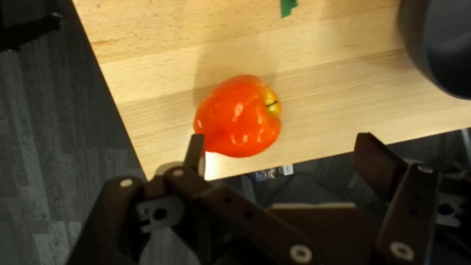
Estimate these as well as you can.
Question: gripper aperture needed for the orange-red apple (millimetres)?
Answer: About 78 mm.

